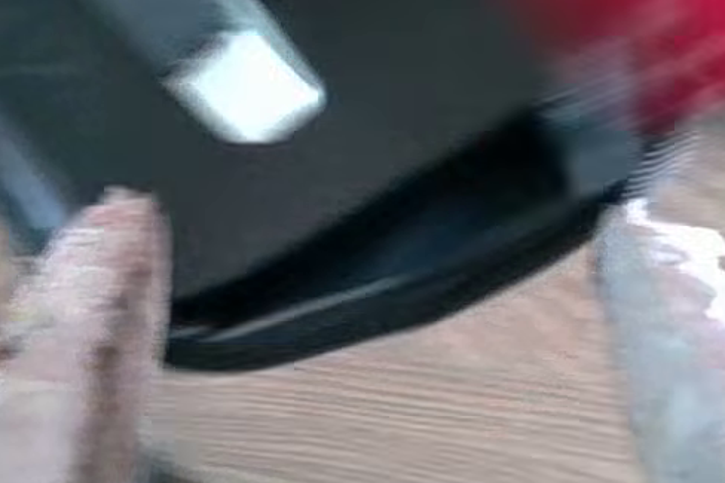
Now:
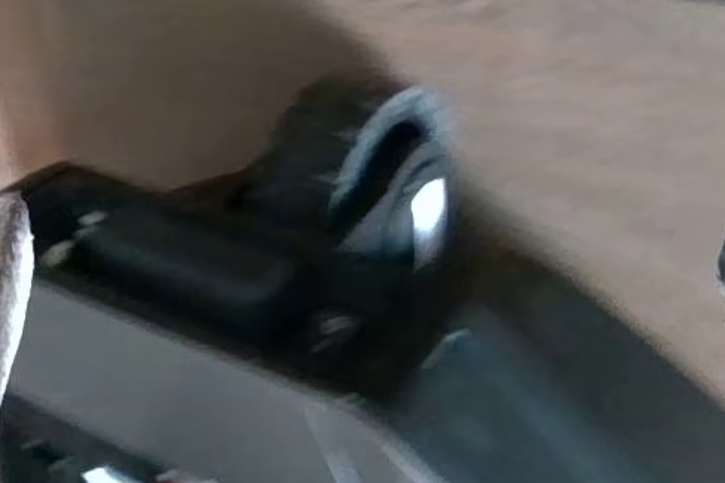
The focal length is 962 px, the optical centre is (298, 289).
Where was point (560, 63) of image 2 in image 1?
hidden
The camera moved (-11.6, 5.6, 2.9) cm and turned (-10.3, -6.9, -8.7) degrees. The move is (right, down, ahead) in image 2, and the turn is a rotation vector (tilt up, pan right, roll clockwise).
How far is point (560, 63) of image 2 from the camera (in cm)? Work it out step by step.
Match in image 1: hidden, so can't triangulate
Depth by eye ≈ 49.8 cm
